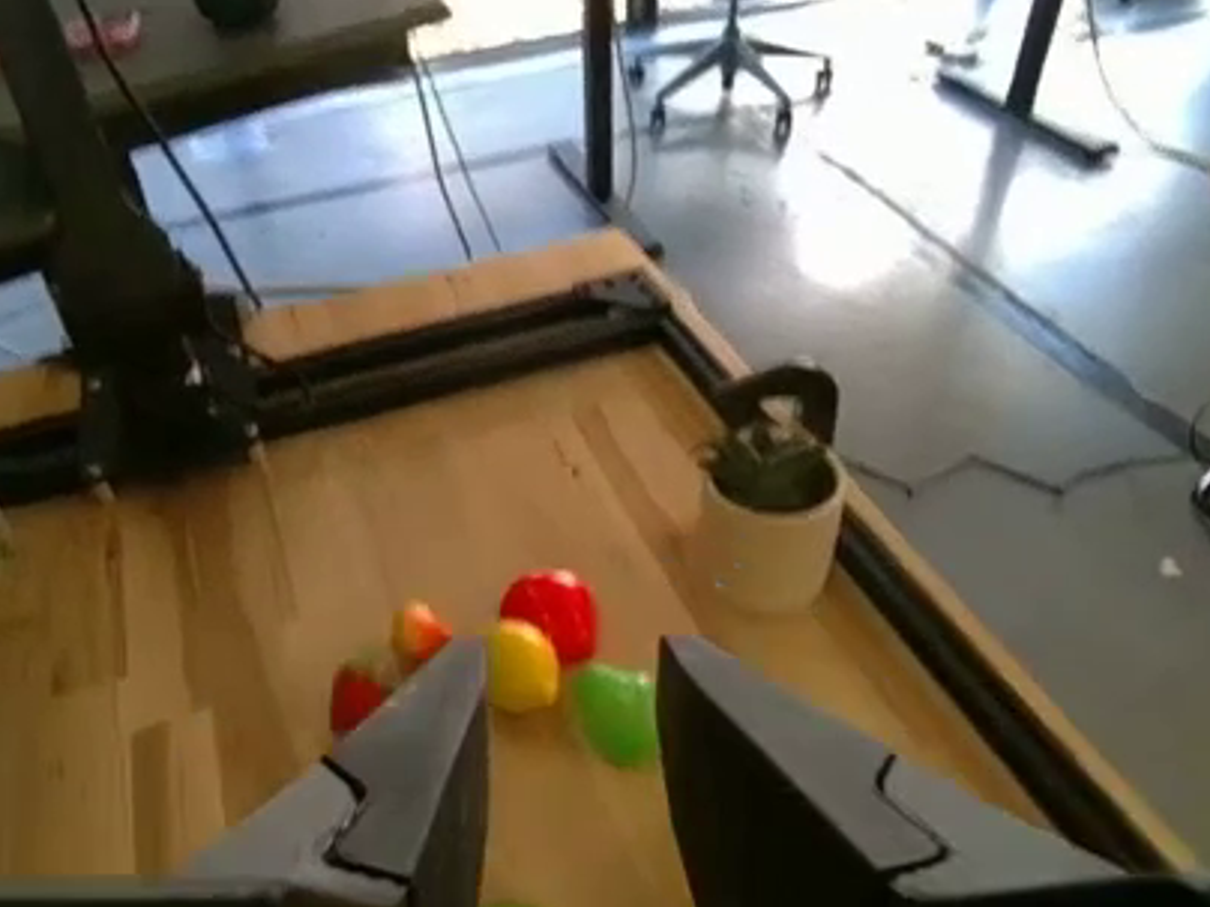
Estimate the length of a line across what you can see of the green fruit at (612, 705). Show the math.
Physical size ≈ 4.9 cm
Edges: (610, 664), (617, 763)
Apparent size = √((617 - 610)² + (763 - 664)²) = 99 px
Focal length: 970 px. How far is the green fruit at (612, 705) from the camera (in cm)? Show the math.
Distance from the camera = focal length × physical size / apparent size = 970 × 4.9 / 99 = 48.0 cm
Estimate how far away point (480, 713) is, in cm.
8.6
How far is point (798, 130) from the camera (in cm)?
299.9
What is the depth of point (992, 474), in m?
1.814
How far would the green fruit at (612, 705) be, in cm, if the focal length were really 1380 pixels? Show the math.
Distance from the camera = focal length × physical size / apparent size = 1380 × 4.9 / 99 = 68.3 cm
